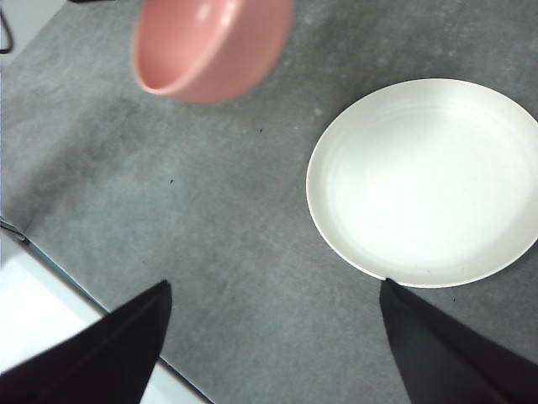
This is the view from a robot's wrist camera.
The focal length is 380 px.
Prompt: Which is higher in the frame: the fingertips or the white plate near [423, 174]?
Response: The white plate near [423, 174]

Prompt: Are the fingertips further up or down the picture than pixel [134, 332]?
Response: Up

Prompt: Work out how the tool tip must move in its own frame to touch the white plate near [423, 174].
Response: Right by 13.4 centimeters / down by 3.1 centimeters / forward by 22.8 centimeters

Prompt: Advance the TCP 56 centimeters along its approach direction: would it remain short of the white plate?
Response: No

